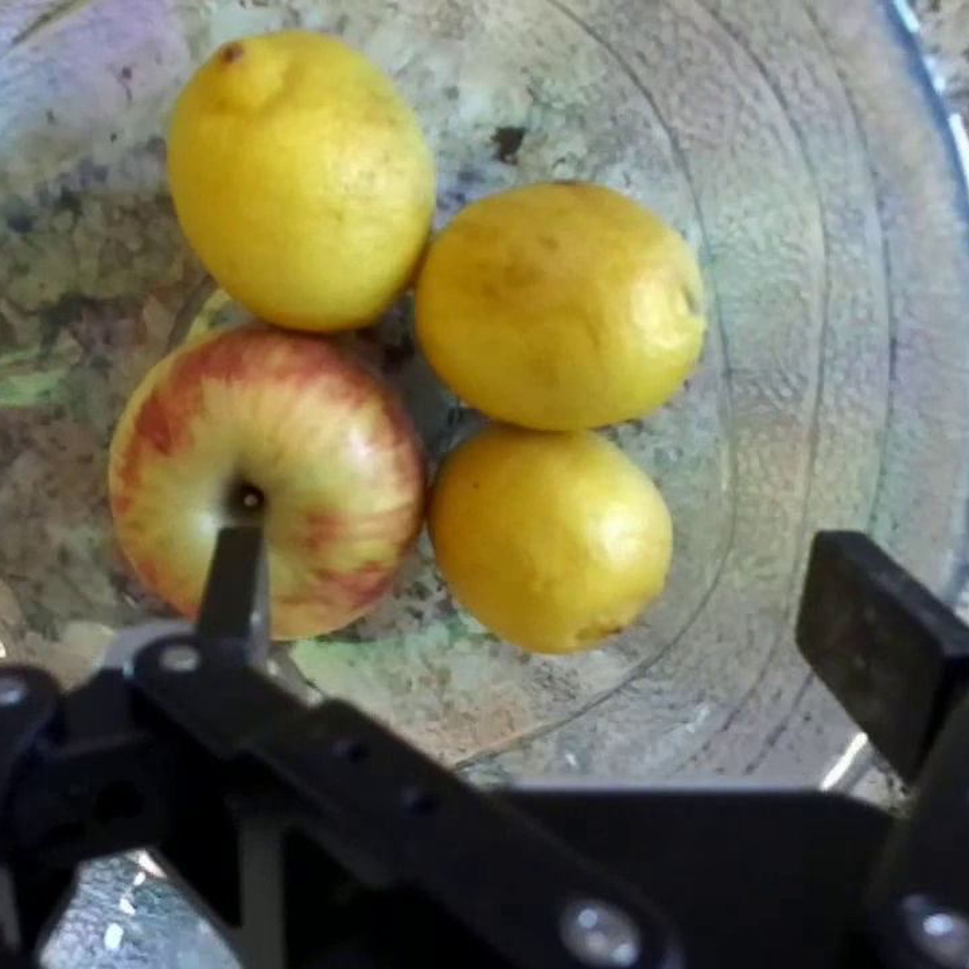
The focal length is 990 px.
**Pick the round red-and-yellow apple at <263, 439> as your reference: is the yellow lemon at <549, 522> to the left or to the right in the frame?**
right

**Suppose the fingers open to 30 mm. Is the yellow lemon at <549, 522> narrow enough to slip between them?**
no

